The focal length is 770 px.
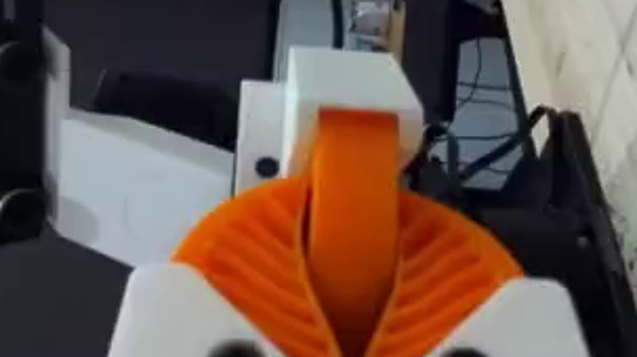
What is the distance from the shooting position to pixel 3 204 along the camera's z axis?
32.5 centimetres

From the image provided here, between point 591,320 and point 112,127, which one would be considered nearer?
point 112,127

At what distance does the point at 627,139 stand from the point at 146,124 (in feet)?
0.827

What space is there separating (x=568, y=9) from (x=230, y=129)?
0.903 ft

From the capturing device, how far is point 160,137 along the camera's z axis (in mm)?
310

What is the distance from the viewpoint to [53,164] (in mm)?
326

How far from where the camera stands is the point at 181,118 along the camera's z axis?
1.127 feet

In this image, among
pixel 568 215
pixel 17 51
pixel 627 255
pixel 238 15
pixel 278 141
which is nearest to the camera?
pixel 278 141

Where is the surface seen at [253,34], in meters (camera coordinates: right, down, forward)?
(-0.263, -0.584, 3.093)

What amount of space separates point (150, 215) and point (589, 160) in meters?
0.265

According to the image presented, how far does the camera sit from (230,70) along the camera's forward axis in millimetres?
2955

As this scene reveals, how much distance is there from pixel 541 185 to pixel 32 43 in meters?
0.330

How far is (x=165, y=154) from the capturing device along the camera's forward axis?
300 millimetres

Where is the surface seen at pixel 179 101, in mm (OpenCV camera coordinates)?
(-63, -35, 349)

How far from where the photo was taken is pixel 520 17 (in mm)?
611

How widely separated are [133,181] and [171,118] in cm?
4.4

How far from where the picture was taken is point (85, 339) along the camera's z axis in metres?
2.204

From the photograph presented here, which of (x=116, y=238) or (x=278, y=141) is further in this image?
(x=116, y=238)

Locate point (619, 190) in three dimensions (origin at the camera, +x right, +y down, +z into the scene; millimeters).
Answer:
(162, 6, 412)

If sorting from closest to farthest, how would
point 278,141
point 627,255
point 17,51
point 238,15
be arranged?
point 278,141
point 17,51
point 627,255
point 238,15

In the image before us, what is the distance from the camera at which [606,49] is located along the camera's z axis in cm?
44.0

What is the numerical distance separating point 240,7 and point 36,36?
9.670 ft
